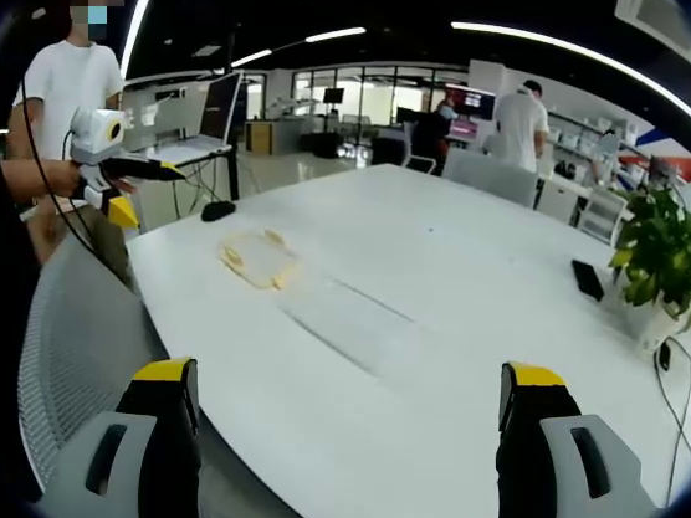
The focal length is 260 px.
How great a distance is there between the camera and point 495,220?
73.8 cm

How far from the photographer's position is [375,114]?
213.63 inches

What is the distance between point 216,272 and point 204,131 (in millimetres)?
686

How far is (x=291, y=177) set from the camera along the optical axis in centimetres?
357.7

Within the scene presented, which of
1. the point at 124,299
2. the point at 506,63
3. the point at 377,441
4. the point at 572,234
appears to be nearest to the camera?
the point at 377,441

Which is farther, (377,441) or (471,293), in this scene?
(471,293)

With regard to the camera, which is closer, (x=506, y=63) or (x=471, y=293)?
(x=471, y=293)

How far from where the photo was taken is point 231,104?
2.058 ft

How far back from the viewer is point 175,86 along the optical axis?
4.180 meters

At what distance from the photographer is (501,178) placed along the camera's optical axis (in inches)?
39.08

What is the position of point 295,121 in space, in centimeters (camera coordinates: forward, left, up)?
(464.0, 99.8, 272.2)

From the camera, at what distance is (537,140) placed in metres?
1.818

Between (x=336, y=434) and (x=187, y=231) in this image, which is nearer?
(x=336, y=434)

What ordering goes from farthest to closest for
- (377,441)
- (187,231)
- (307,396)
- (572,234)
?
(572,234) > (187,231) > (307,396) > (377,441)

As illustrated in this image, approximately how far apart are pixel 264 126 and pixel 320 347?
5134 mm

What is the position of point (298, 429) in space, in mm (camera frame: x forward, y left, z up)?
(223, 47, -172)

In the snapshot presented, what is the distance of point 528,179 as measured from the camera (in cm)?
92.2

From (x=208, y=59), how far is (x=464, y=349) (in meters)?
6.939

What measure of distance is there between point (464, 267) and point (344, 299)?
10.26 inches

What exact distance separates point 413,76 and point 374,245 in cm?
619.6

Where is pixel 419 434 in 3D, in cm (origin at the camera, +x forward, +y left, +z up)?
(22.1, -7.6, -18.2)

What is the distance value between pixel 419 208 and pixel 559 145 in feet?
17.004

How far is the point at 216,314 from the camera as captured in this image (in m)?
0.344
